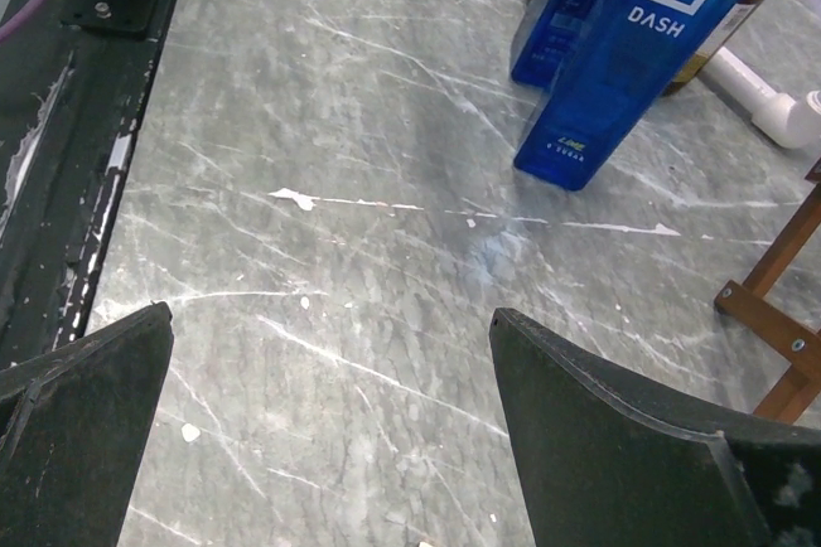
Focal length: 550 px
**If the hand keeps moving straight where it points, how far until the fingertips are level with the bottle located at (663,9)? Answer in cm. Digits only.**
21.9

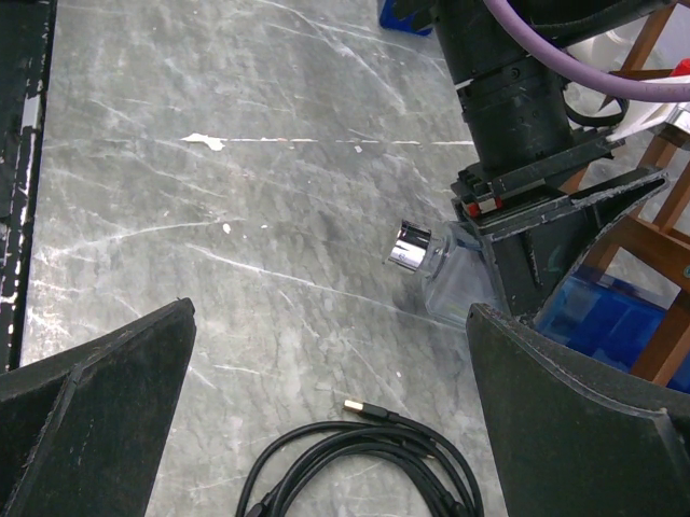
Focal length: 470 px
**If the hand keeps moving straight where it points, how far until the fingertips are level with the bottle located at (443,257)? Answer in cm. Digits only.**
11.0

